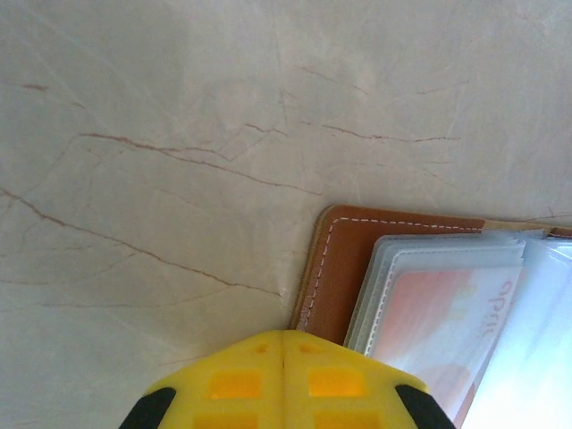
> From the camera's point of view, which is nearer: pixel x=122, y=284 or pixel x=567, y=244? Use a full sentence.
In the depth comparison of pixel x=122, y=284 and pixel x=567, y=244, the closer one is pixel x=122, y=284.
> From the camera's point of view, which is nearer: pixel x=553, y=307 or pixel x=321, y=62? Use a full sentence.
In the depth comparison of pixel x=553, y=307 and pixel x=321, y=62, the closer one is pixel x=321, y=62.
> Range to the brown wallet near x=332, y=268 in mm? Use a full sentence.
The range from the camera to the brown wallet near x=332, y=268 is 89 mm.
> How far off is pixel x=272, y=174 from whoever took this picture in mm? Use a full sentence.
Pixel x=272, y=174 sits 74 mm from the camera.
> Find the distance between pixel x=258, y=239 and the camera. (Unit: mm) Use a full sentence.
As far as I can tell, pixel x=258, y=239 is 79 mm from the camera.
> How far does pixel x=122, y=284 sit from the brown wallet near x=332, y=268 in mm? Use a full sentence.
The direct distance between the brown wallet near x=332, y=268 and pixel x=122, y=284 works out to 49 mm.
